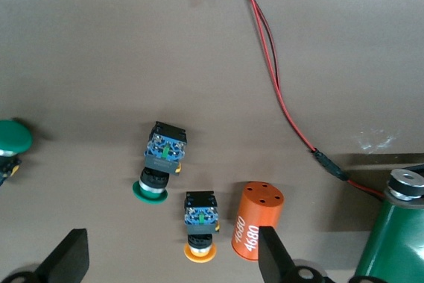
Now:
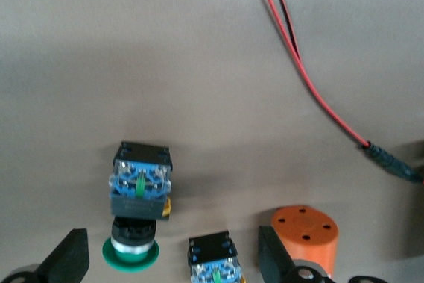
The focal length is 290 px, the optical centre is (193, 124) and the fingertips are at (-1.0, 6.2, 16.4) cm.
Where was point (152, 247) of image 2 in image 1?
[163, 192]
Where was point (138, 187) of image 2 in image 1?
[164, 152]
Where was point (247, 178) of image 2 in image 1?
[232, 159]
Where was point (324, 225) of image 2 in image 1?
[276, 196]
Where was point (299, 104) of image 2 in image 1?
[274, 117]
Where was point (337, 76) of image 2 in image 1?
[301, 103]
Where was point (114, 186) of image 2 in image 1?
[149, 148]
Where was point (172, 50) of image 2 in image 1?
[199, 70]
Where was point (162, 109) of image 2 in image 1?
[185, 105]
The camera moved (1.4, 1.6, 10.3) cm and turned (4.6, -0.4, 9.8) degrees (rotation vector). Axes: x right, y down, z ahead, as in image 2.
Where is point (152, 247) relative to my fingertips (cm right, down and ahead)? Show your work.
Match in image 1: (163, 192)
Lens distortion: small
Without the rotation = (163, 192) rotated by (-4.6, 0.4, -9.8) degrees = (179, 221)
Shift in x = 179 - 152 = 27 px
Pixels from centre = 179 - 193 = -14 px
Depth = (focal length · move right - pixels from centre · move ahead) / shift = (290 · 1.4 - (-14) · 10.3) / 27 = (406 - (-144.2)) / 27 = 550.2 / 27 = 20.4 cm
Right of the camera = (x - centre x) · depth / focal length = (152 - 193) · 20.4 / 290 = -2.9 cm
Down from the camera = (y - centre y) · depth / focal length = (247 - 124) · 20.4 / 290 = 8.7 cm
From the fingertips = (right, down, depth) - fingertips = (-2.9, 8.7, 20.4) - (-1.0, 6.2, 16.4) = (-1.9, 2.5, 4.0) cm
Would the fingertips close on that exact spot? no
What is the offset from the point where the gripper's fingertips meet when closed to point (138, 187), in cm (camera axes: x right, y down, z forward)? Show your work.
Match in image 1: (164, 152)
Lens distortion: small
Without the rotation = (164, 152) rotated by (-4.6, 0.4, -9.8) degrees = (173, 180)
Shift in x = 173 - 138 = 35 px
Pixels from centre = 173 - 193 = -20 px
Depth = (focal length · move right - pixels from centre · move ahead) / shift = (290 · 1.4 - (-20) · 10.3) / 35 = (406 - (-206)) / 35 = 612 / 35 = 17.5 cm
Right of the camera = (x - centre x) · depth / focal length = (138 - 193) · 17.5 / 290 = -3.3 cm
Down from the camera = (y - centre y) · depth / focal length = (187 - 124) · 17.5 / 290 = 3.8 cm
From the fingertips = (right, down, depth) - fingertips = (-3.3, 3.8, 17.5) - (-1.0, 6.2, 16.4) = (-2.3, -2.4, 1.1) cm
Would the fingertips close on that exact spot? no
